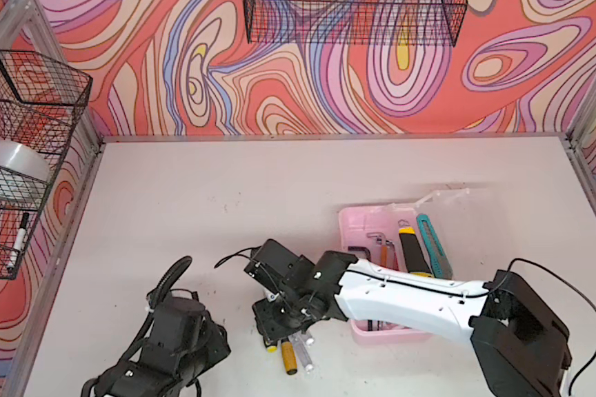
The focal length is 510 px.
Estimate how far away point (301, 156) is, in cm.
127.6
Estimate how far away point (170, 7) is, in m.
1.023
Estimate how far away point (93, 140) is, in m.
1.244
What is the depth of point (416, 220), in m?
0.982
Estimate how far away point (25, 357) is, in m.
0.933
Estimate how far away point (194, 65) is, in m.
1.128
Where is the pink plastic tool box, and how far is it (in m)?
(379, 234), 1.030 m
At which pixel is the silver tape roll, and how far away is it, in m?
(12, 162), 0.745 m
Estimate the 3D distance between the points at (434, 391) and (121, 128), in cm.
93.1
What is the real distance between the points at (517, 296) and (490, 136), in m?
0.832
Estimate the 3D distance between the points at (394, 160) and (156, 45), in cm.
61.9
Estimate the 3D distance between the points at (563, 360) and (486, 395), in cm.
36.2
